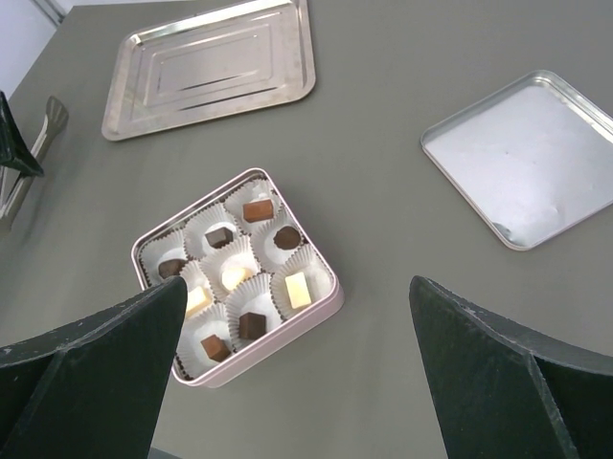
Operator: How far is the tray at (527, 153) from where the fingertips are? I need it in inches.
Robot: Around 16 inches
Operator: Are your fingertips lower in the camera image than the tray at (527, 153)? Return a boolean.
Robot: True
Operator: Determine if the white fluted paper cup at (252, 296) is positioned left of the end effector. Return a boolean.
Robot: True
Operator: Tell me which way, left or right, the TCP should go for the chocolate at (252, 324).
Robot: Left
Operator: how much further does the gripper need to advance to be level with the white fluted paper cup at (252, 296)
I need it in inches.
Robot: Around 5 inches
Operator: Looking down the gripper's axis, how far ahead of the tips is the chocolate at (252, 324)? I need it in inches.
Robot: Around 4 inches
